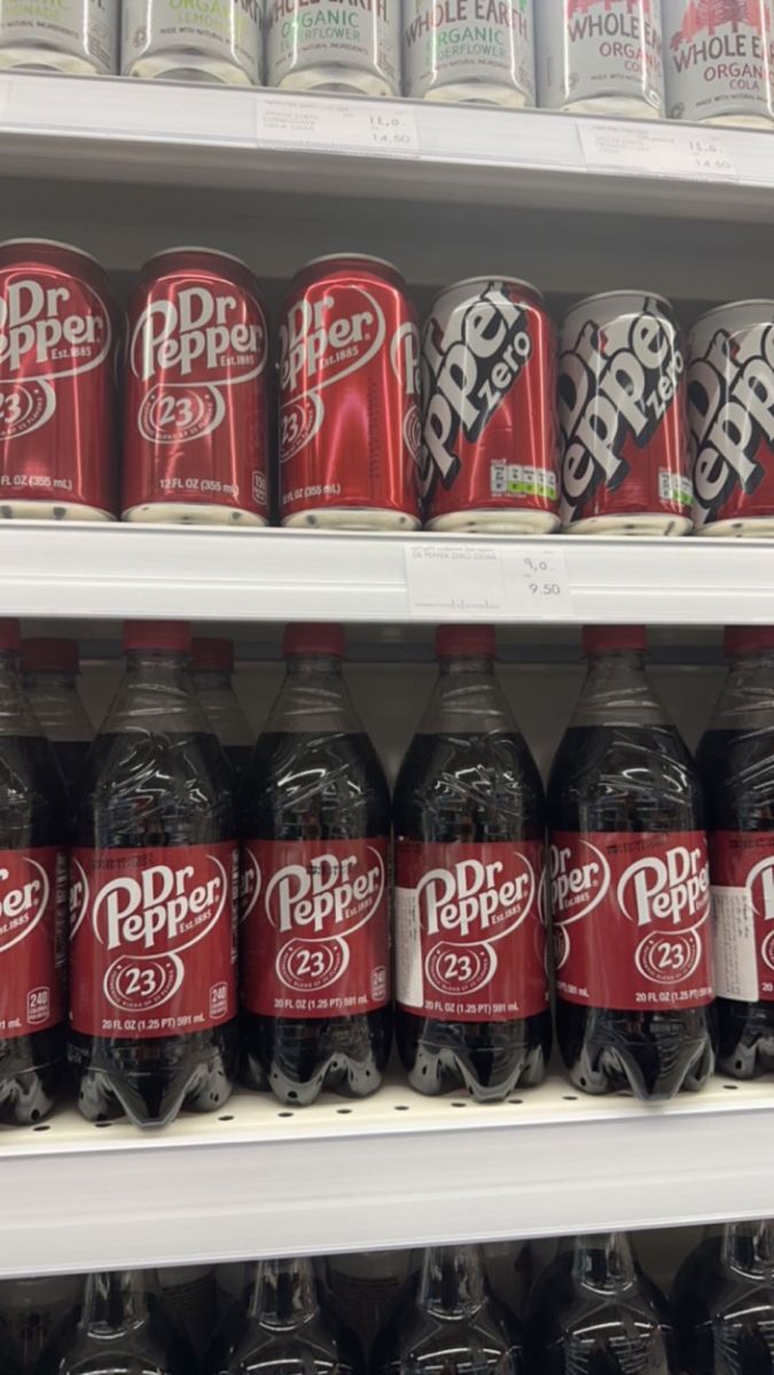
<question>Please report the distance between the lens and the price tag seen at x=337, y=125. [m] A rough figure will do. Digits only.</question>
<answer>0.54</answer>
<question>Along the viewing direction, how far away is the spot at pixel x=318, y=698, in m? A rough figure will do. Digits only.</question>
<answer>0.62</answer>
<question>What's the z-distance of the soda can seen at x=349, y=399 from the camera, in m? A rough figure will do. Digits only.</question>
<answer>0.54</answer>
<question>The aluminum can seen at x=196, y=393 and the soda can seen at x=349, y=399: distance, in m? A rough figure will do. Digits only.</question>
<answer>0.07</answer>
